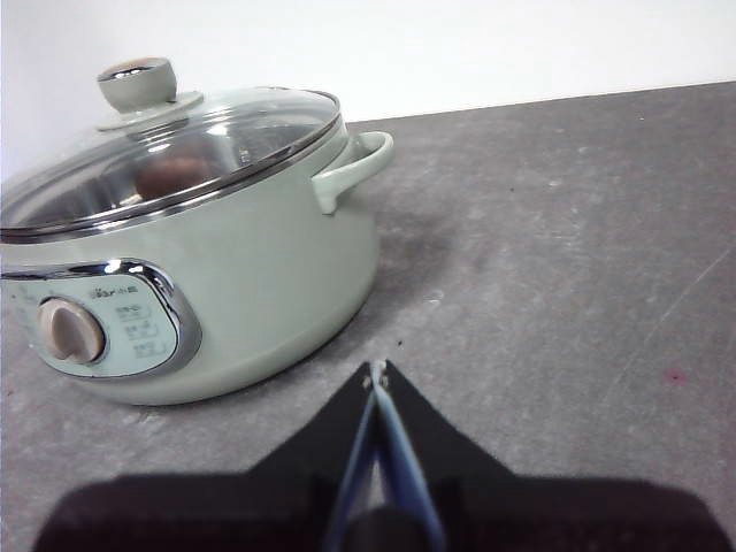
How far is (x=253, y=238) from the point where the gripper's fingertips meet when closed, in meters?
0.168

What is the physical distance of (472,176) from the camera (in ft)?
1.860

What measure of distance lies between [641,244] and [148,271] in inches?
13.24

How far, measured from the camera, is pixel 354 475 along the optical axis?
0.094 meters

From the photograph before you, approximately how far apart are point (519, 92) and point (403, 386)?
72.4cm

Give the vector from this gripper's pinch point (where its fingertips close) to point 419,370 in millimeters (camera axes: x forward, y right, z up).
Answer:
(188, 26, -34)

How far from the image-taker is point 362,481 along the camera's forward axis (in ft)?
0.345

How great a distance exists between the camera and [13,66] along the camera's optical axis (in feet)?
3.442

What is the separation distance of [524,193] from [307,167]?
0.897 feet

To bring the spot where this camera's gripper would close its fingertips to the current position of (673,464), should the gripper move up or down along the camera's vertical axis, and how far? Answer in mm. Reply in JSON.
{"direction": "down", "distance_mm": 60}

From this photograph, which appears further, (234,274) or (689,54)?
(689,54)

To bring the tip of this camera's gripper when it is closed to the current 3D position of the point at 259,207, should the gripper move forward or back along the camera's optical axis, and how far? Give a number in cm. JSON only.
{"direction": "forward", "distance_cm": 14.5}

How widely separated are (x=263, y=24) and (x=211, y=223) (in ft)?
2.234

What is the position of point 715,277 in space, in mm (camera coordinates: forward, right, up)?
(337, 219, -2)

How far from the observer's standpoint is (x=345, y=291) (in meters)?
0.337

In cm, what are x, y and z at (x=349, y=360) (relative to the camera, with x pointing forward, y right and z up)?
(34.5, -1.9, -5.8)

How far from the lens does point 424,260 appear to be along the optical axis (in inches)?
17.16

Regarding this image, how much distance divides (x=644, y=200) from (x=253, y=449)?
36.7 cm

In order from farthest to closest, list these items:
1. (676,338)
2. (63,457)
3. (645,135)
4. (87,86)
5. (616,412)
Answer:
1. (87,86)
2. (645,135)
3. (63,457)
4. (676,338)
5. (616,412)

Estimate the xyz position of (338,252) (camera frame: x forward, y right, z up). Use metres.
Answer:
(0.326, -0.024, 0.014)

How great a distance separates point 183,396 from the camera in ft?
1.019

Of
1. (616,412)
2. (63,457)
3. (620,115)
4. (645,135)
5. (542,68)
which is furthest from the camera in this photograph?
(542,68)

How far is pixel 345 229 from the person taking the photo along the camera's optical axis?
328mm

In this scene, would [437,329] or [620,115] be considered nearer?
[437,329]

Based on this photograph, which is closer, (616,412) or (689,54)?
(616,412)

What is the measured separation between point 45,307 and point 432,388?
21.5 centimetres

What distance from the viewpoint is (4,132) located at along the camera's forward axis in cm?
117.7
